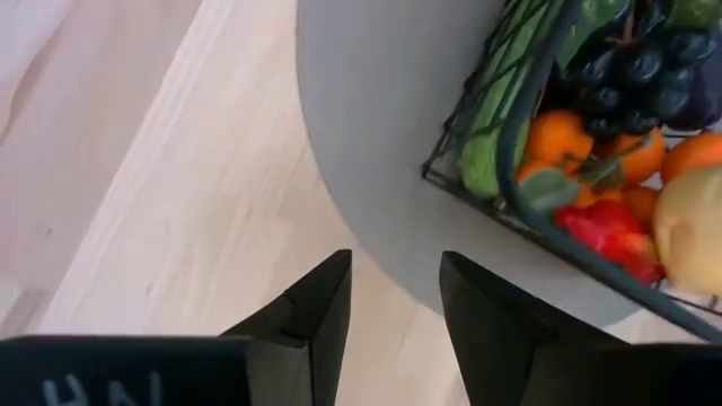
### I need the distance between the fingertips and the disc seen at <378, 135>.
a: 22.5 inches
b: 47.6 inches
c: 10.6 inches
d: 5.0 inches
d

